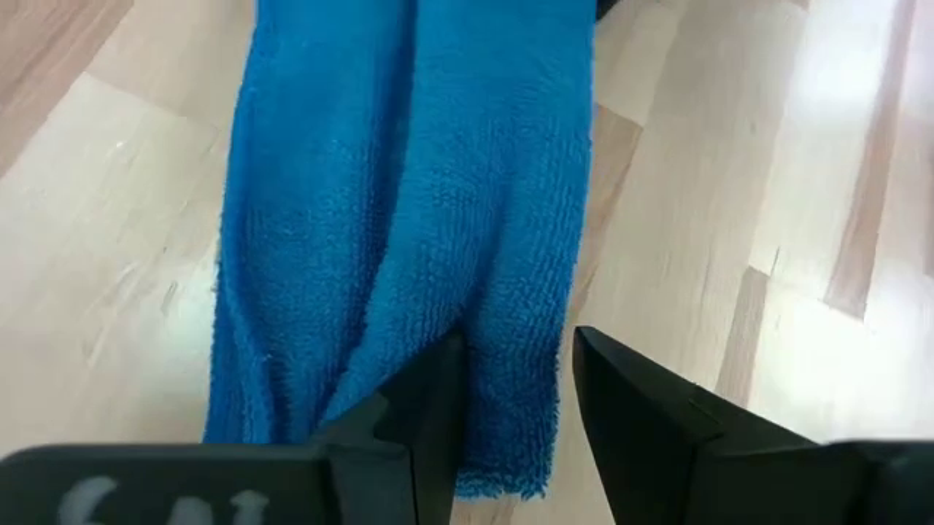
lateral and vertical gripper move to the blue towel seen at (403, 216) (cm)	2.5 left, 3.1 up
